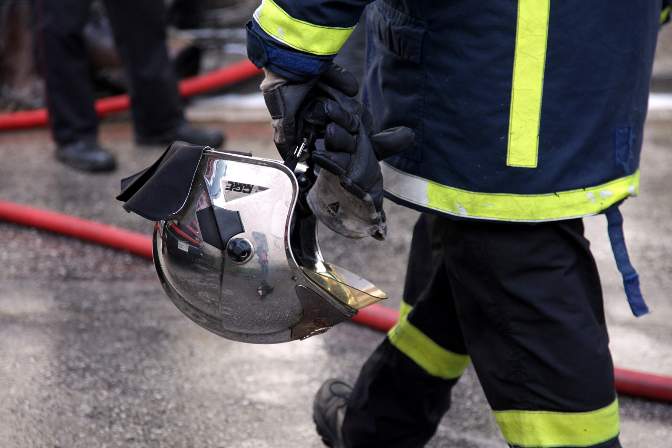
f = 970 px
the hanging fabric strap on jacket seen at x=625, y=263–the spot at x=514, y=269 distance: 0.6 feet
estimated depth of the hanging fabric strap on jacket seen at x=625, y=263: 4.6 feet
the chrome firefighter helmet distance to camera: 4.4 feet
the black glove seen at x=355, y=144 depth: 4.3 feet
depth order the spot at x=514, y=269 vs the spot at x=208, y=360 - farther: The spot at x=208, y=360
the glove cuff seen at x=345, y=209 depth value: 4.6 feet
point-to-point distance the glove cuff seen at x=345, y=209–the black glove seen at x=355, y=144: 0.4 feet
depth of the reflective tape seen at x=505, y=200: 4.4 feet
